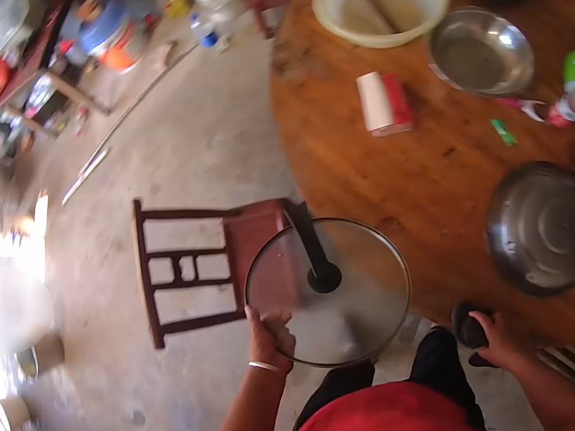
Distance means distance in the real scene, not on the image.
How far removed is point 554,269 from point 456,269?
0.231m

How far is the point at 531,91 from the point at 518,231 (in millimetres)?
383

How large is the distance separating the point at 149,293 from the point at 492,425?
134.9 centimetres

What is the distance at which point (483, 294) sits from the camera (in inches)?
23.99

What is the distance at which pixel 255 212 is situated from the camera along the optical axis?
1143 millimetres

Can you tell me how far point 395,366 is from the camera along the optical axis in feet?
3.927

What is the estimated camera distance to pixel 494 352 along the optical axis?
0.493 m

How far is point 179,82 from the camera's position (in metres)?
1.681

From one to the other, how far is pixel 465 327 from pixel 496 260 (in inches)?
6.34

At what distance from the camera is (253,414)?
415 mm

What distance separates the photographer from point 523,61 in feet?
1.938

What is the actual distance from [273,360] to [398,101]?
56.8 cm

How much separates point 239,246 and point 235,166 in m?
0.465

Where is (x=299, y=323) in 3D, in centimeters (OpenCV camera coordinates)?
(3.4, 41.9, 126.1)

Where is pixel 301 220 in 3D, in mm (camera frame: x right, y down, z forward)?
(24, 9, 582)

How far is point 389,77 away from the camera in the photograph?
677 mm

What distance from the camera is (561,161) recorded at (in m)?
0.584

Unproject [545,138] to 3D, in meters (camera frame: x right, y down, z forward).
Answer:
(0.598, -0.188, 0.600)
